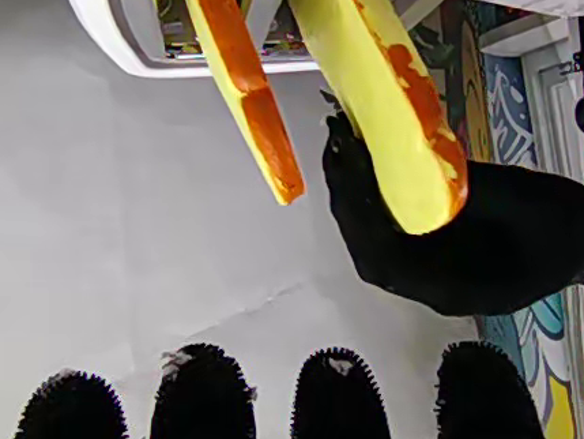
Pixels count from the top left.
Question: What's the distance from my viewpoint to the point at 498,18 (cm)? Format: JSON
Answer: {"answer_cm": 136.6}

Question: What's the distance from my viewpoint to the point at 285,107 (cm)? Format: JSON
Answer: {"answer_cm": 93.3}

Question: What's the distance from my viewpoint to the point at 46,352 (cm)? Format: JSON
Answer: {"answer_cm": 72.5}

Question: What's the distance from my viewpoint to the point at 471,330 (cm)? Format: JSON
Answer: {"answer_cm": 113.4}

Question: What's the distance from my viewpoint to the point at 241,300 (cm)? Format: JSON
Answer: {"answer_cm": 85.9}

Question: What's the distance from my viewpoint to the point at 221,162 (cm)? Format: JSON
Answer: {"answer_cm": 85.5}

